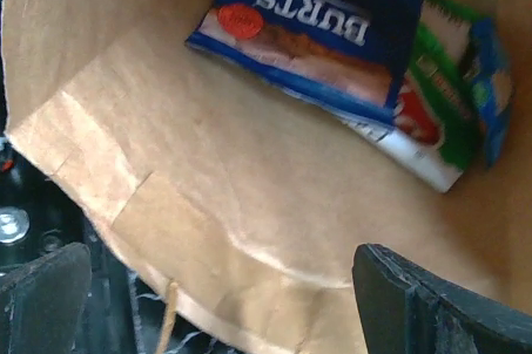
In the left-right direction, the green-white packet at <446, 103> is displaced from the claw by 15.0 cm to the right.
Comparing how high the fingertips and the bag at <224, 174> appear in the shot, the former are lower.
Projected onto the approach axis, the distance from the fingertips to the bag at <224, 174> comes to 9.8 cm.
